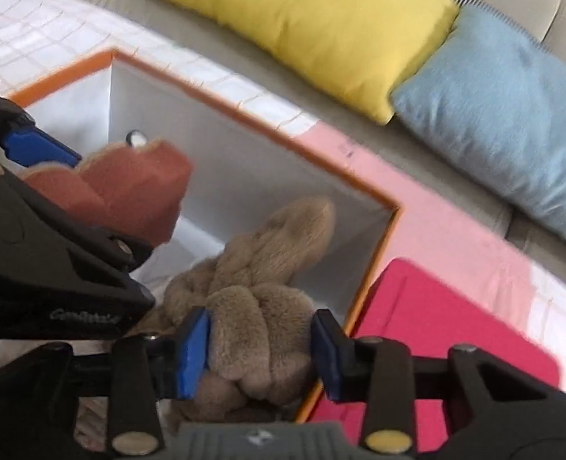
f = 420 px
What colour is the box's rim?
The box's rim is orange.
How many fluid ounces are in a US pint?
There are 16 US fluid ounces in a US pint.
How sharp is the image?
Slightly blurry
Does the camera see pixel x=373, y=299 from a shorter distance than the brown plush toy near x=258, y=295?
no
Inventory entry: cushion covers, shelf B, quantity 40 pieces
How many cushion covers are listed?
40 pieces
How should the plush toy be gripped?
Gently, without over-squeezing it
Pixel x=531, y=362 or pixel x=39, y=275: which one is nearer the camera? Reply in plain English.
Pixel x=39, y=275, by the look of it.
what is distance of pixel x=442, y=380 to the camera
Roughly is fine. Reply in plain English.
Close to 0.09 m.
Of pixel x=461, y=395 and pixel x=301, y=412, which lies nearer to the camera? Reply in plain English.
Pixel x=461, y=395 is closest.
